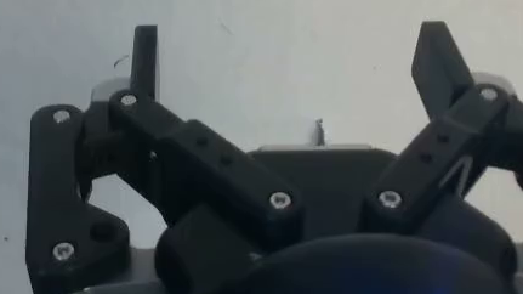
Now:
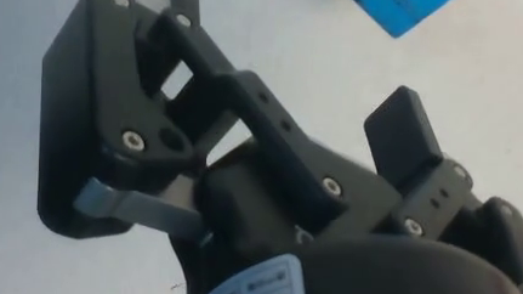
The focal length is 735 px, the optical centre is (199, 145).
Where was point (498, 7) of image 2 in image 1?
out of view
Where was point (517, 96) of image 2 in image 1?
out of view
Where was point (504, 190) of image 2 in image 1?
out of view
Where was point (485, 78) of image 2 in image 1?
out of view
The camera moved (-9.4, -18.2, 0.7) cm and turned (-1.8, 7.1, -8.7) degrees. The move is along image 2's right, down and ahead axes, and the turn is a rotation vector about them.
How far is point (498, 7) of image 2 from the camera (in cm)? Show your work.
Same point in image 1: out of view, so can't triangulate
Depth ≈ 35.2 cm
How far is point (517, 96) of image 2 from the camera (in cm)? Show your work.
Same point in image 1: out of view, so can't triangulate
Depth ≈ 38.9 cm
